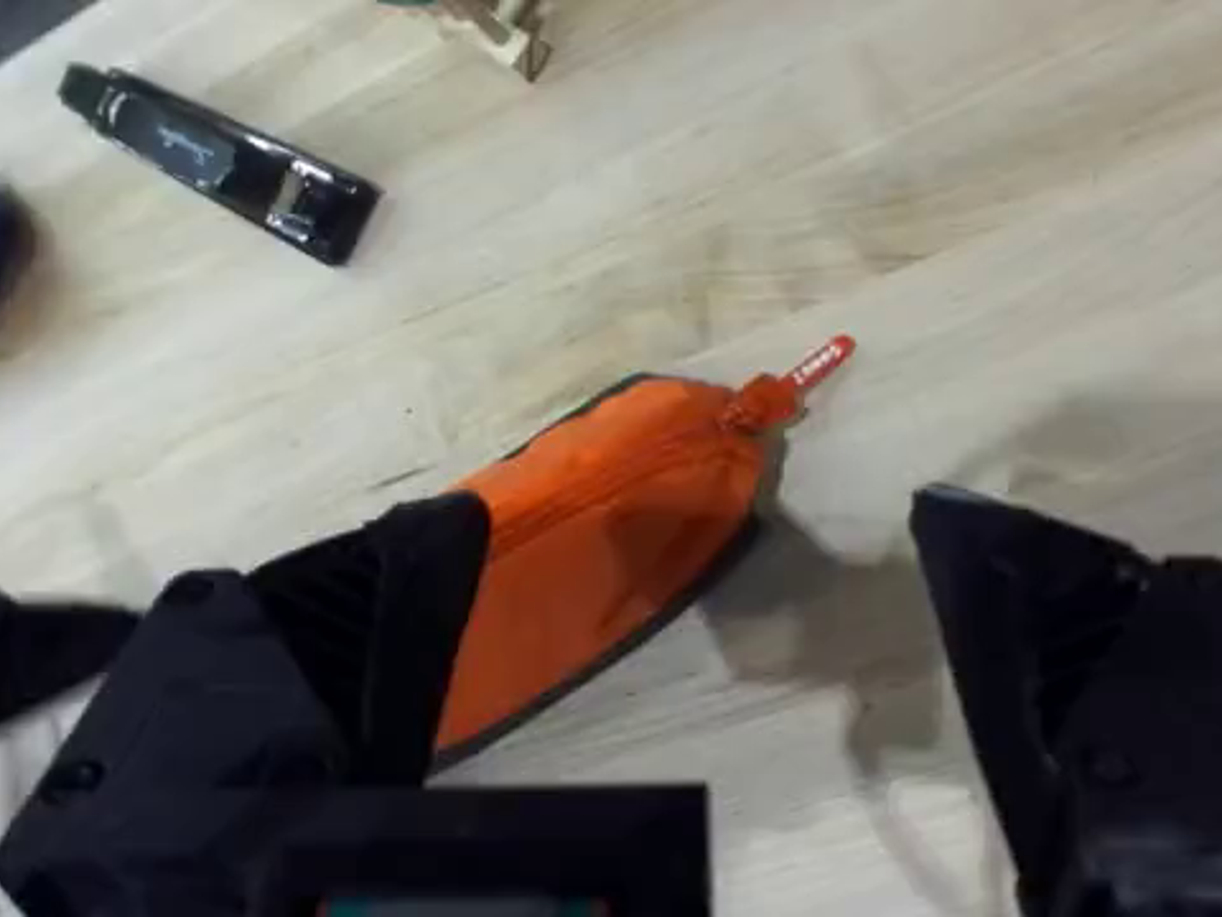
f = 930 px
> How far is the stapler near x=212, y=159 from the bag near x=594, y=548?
9 inches
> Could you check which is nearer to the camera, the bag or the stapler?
the bag
